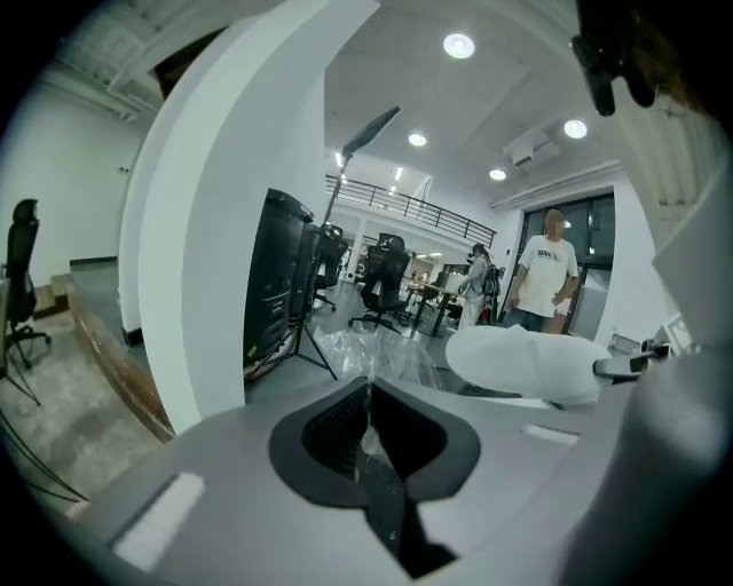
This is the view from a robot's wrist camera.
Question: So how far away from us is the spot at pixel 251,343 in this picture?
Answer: Around 0.776 metres.

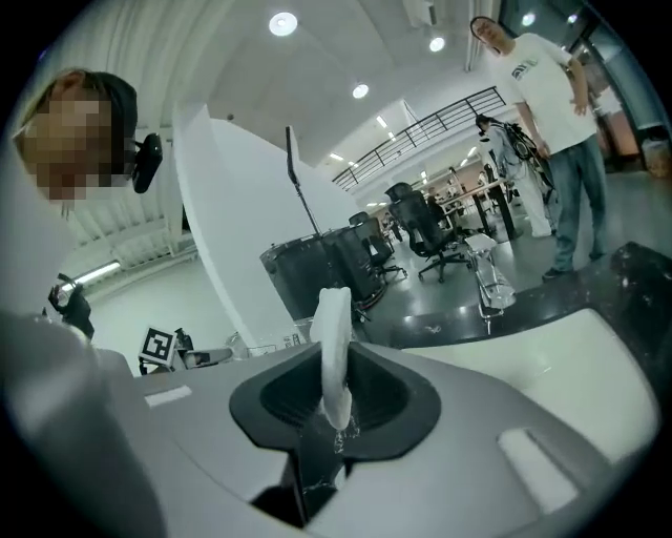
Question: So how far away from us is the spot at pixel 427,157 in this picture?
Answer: Around 4.115 metres.

